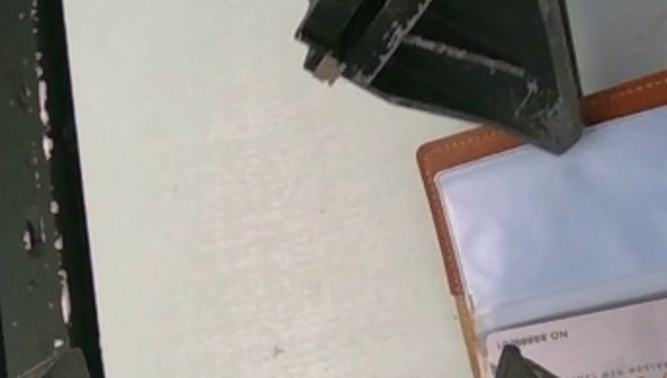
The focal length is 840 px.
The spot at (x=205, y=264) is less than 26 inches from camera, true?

yep

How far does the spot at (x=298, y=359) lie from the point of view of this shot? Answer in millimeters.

roughly 339 millimeters

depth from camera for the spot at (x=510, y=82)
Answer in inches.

roughly 10.3 inches

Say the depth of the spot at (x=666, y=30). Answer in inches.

roughly 12.3 inches

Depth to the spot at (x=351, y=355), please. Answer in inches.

roughly 13.1 inches

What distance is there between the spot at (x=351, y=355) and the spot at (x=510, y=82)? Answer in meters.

roughly 0.129 meters

